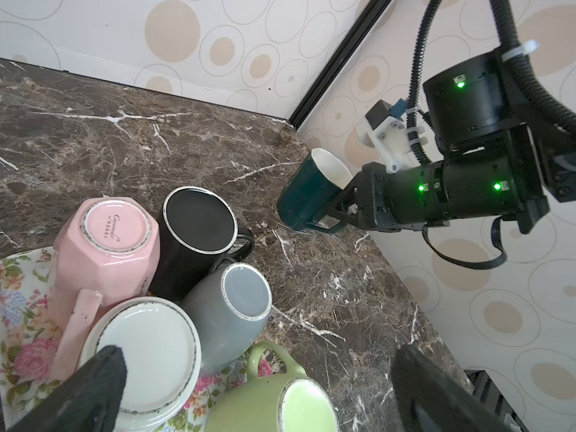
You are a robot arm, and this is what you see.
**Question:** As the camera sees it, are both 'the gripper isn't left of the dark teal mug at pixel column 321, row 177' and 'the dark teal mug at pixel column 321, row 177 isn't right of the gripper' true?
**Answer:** no

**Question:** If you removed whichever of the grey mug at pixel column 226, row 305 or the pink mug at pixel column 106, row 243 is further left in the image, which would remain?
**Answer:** the grey mug

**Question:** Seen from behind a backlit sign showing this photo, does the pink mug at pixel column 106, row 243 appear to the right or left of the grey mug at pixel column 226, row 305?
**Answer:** right

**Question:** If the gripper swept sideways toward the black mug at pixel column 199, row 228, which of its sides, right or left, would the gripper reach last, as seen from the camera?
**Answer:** left

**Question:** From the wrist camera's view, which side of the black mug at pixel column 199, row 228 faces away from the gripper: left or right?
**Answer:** left

